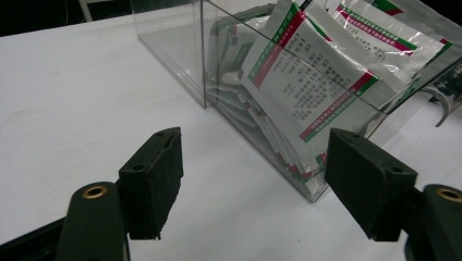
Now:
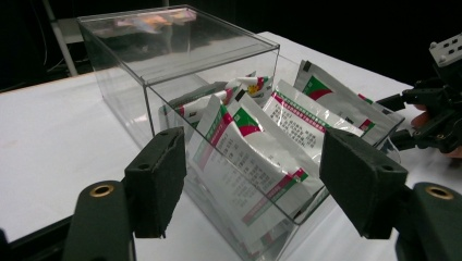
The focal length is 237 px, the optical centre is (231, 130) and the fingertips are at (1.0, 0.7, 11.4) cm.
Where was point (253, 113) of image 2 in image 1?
[319, 22]
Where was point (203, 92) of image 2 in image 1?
[254, 15]
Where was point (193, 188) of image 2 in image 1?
[240, 117]
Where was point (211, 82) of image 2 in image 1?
[265, 3]
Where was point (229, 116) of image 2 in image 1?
[302, 14]
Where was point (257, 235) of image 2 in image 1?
[316, 151]
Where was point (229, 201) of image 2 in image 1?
[287, 116]
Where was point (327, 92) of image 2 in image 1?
[396, 13]
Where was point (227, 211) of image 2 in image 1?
[282, 129]
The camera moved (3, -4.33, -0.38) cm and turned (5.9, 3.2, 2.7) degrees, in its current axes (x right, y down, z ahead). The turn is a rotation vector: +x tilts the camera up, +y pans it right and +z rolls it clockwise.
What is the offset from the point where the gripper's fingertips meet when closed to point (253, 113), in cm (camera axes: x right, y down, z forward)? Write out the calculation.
Match in image 1: (319, 22)
Lens distortion: small
With the camera's turn undone = (319, 22) rotated by (-5.9, -3.2, -2.7) degrees = (297, 48)
Shift in y = 48 − 113 = -65 px
Pixels from centre = 48 − 130 = -82 px
Depth = (focal length × move down − pixels from centre × move ahead) / shift = (237 × (-4.33) − (-82) × (-0.38)) / (-65) = (-1026.21 − 31.16) / (-65) = -1057.37 / (-65) = 16.3 cm
Right of the camera = (x − centre x) × depth / focal length = (253 − 231) × 16.3 / 237 = 1.5 cm
Down from the camera = (y − centre y) × depth / focal length = (113 − 130) × 16.3 / 237 = -1.2 cm
Offset = (right, down, depth) − fingertips = (1.5, -1.2, 16.3) − (1.0, 0.7, 11.4) = (0.5, -1.9, 4.9) cm
Between the fingers? no
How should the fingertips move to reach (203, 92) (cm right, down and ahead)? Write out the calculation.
Match in image 1: (254, 15)
Lens distortion: small
With the camera's turn undone = (254, 15) rotated by (-5.9, -3.2, -2.7) degrees = (235, 44)
Shift in y = 44 − 92 = -48 px
Pixels from centre = 44 − 130 = -86 px
Depth = (focal length × move down − pixels from centre × move ahead) / shift = (237 × (-4.33) − (-86) × (-0.38)) / (-48) = (-1026.21 − 32.68) / (-48) = -1058.89 / (-48) = 22.1 cm
Right of the camera = (x − centre x) × depth / focal length = (203 − 231) × 22.1 / 237 = -2.6 cm
Down from the camera = (y − centre y) × depth / focal length = (92 − 130) × 22.1 / 237 = -3.5 cm
Offset = (right, down, depth) − fingertips = (-2.6, -3.5, 22.1) − (1.0, 0.7, 11.4) = (-3.6, -4.2, 10.7) cm
Between the fingers? no
